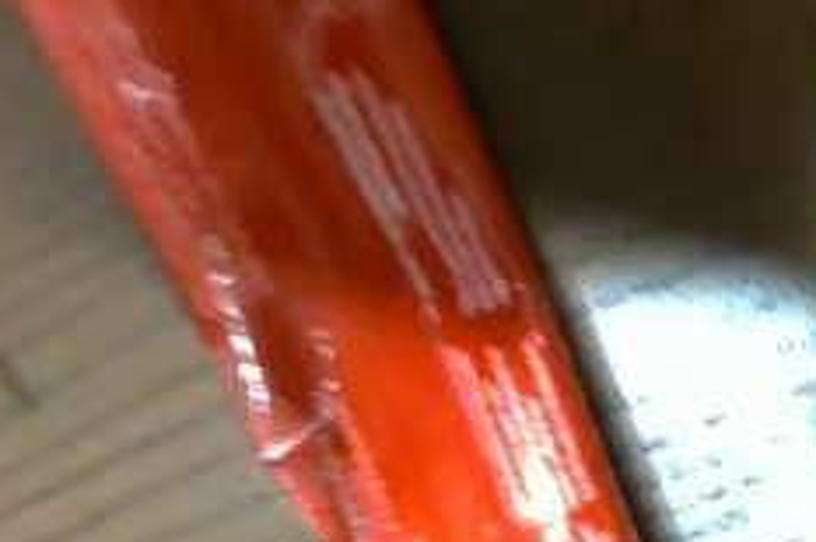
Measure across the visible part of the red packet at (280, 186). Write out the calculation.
True span ~ 2.7 cm
Edge pixels: (159, 251), (456, 94)
Span in the image = sqrt((456 - 159)**2 + (251 - 94)**2) = 336 px
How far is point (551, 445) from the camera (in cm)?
10.4
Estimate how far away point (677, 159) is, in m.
0.096
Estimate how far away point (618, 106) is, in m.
0.095
